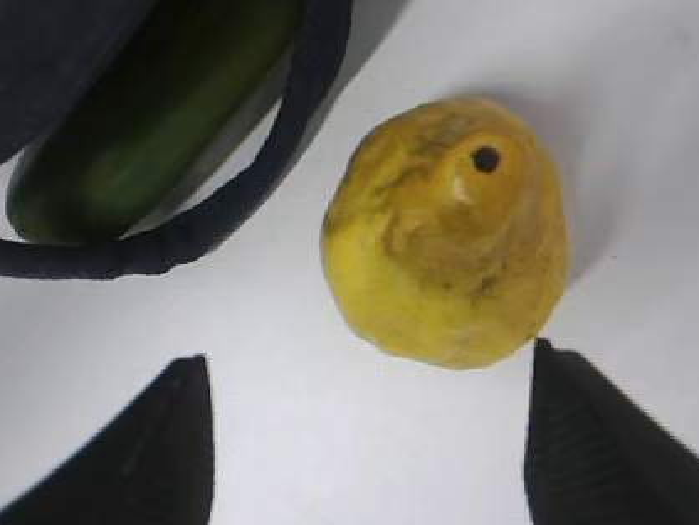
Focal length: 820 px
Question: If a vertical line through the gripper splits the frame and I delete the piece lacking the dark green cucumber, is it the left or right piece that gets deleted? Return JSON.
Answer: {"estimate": "right"}

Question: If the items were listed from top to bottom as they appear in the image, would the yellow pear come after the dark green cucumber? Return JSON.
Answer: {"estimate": "yes"}

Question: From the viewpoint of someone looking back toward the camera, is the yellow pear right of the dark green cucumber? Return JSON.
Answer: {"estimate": "no"}

